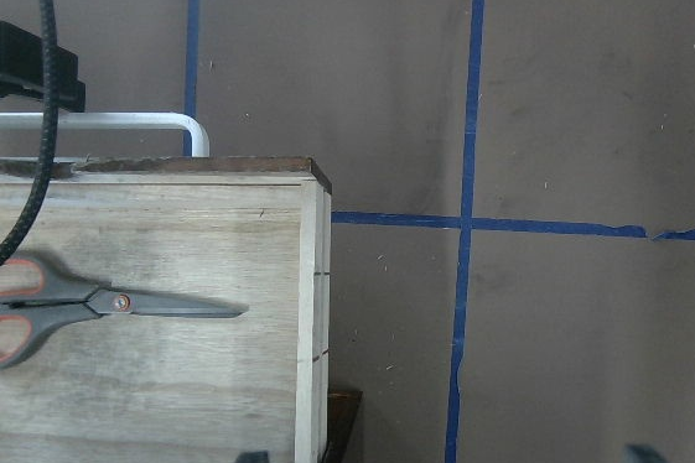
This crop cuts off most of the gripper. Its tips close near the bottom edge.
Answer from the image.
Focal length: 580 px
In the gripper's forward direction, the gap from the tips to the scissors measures 22.4 cm.
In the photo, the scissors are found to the left of the gripper.
